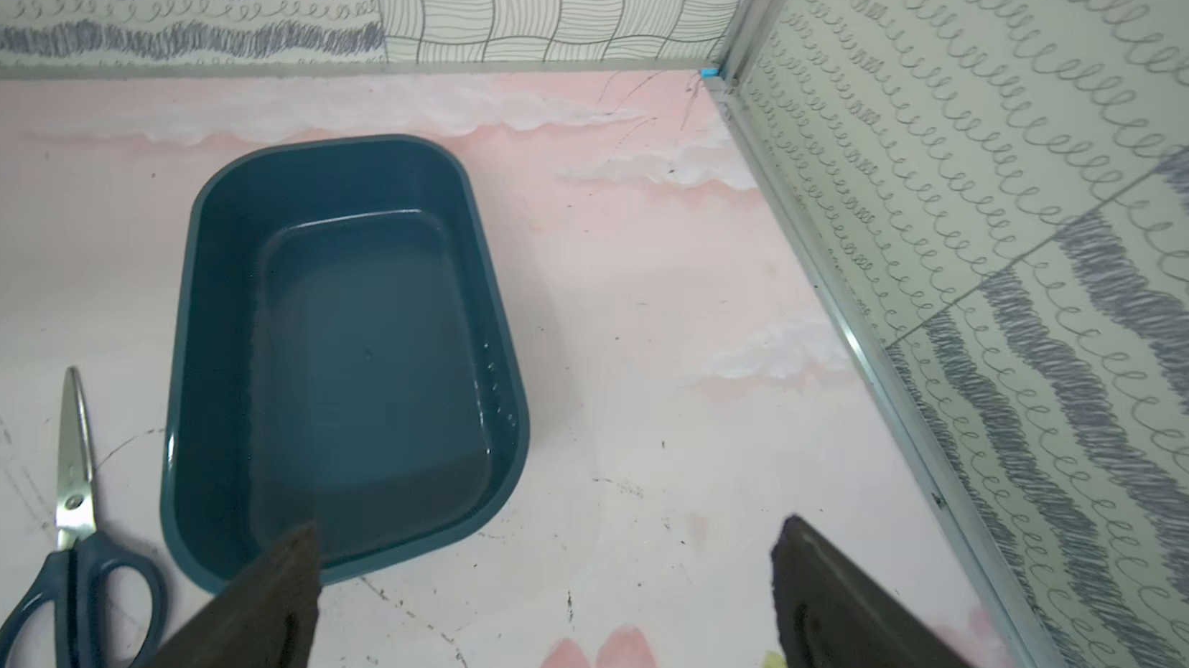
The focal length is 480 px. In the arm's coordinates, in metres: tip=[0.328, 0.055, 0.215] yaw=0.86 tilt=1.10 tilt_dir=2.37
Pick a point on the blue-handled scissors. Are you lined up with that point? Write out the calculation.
Blue-handled scissors: pixel (75, 570)
Spot straight below the gripper: (494, 614)
Gap right in the image ≈ -0.210 m
Gap up in the image ≈ 0.013 m
Image right, in the arm's axes = (cos(yaw), sin(yaw)) = (cos(0.86), sin(0.86)) = (0.652, 0.758)
Image up, in the arm's axes = (-sin(yaw), cos(yaw)) = (-0.758, 0.652)
Move = gap right * image right + gap up * image up = -0.210 * (0.652, 0.758) + 0.013 * (-0.758, 0.652) = (-0.147, -0.151) m
Target = tip + move = (0.328, 0.055) + (-0.147, -0.151) = (0.181, -0.096) m
Length of the move = sqrt((-0.147)^2 + (-0.151)^2) = 0.211 m
Lined up (within 0.02 m)? 0.211 >= 0.02, so no
